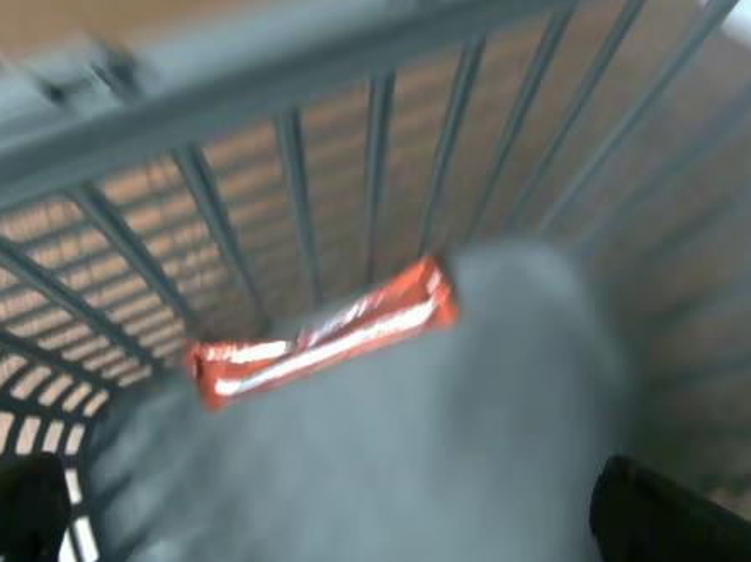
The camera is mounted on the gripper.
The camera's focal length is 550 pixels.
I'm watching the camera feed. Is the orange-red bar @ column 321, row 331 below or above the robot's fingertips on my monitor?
above
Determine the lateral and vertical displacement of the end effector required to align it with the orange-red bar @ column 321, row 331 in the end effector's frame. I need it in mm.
left 3; down 117
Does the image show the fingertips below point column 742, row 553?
no
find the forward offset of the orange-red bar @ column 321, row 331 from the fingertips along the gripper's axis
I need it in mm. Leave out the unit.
253
